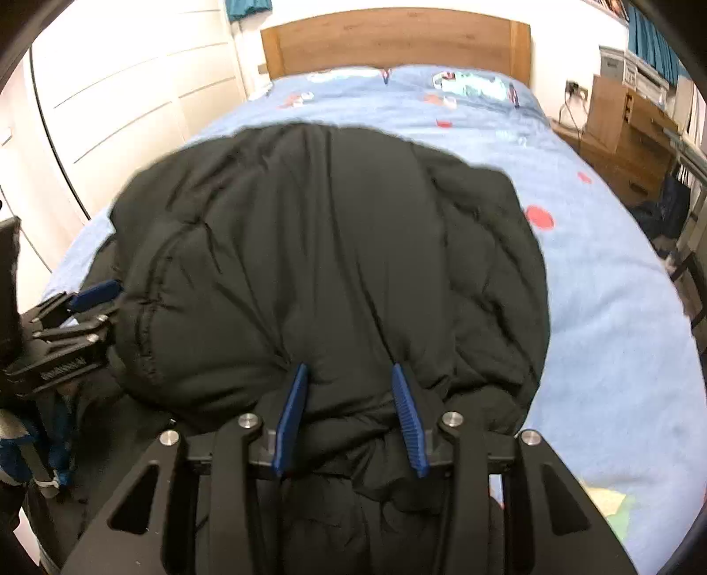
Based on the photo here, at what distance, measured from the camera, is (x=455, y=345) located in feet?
0.380

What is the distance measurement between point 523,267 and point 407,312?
0.081 m

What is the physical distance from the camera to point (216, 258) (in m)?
0.128

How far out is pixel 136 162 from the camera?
2.833 ft

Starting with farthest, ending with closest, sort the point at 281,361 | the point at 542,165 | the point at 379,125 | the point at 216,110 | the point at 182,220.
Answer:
the point at 216,110 > the point at 379,125 > the point at 542,165 > the point at 182,220 > the point at 281,361

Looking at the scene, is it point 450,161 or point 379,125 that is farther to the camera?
point 379,125

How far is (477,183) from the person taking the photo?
0.194 m

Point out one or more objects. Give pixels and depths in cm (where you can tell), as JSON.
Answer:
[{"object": "bed", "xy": [596, 288]}, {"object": "jacket", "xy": [332, 247], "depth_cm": 13.1}]

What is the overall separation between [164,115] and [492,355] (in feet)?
5.263

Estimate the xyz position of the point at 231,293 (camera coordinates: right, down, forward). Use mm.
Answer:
(-57, -2, 122)

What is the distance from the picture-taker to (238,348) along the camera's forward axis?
0.116 meters

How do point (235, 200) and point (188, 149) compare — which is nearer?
point (235, 200)

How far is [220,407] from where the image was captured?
11.2cm

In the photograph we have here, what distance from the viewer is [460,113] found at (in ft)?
1.976

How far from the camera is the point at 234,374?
4.47 inches

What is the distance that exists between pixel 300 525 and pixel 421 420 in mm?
90

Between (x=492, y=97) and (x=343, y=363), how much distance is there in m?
1.155

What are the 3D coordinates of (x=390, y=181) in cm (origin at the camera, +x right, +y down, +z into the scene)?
(2.4, -6.8, 14.7)
